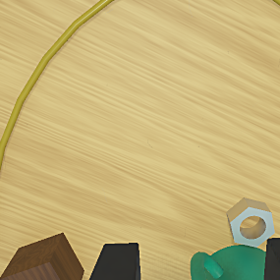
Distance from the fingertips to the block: 0.192 m.
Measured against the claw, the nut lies right.
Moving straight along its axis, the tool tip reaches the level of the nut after 0.167 m.
